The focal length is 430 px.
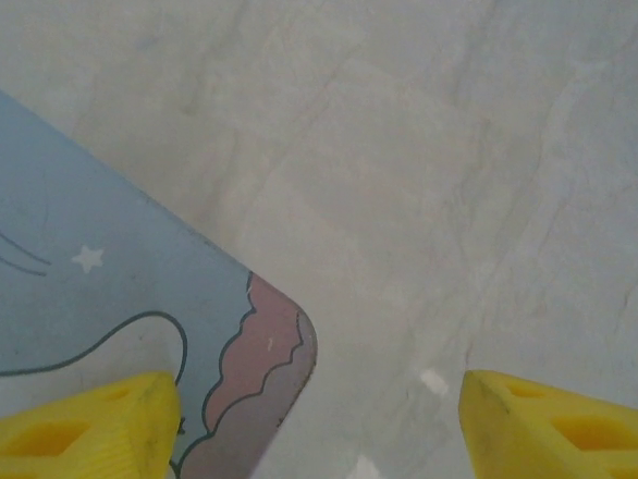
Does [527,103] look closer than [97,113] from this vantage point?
No

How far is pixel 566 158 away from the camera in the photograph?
0.25 m

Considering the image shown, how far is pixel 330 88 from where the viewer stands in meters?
0.20

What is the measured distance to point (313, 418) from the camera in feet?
0.59

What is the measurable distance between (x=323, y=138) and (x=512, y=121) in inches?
4.54

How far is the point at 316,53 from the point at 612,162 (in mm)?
194

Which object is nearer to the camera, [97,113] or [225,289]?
[225,289]

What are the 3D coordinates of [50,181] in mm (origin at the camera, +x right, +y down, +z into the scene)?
(-55, -12, 86)

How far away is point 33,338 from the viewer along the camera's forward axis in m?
0.09

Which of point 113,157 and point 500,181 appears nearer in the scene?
point 113,157

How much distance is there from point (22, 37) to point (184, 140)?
72mm

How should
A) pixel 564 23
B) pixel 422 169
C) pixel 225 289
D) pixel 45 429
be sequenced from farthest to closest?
pixel 564 23
pixel 422 169
pixel 225 289
pixel 45 429

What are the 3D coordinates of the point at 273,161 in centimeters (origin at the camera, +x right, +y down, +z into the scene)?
(-2.0, -3.5, 19.0)

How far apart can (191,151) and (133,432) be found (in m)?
0.13

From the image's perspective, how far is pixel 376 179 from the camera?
0.20m

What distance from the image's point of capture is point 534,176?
23.8 cm

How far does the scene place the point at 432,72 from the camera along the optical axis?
226mm

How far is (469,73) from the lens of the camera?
23.4 cm

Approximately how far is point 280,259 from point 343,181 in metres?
0.05

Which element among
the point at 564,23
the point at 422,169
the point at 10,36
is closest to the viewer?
the point at 10,36

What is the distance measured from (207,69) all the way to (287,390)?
146 millimetres

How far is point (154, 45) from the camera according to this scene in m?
0.18

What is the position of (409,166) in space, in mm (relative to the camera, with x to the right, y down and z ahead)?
(45, -37, 213)
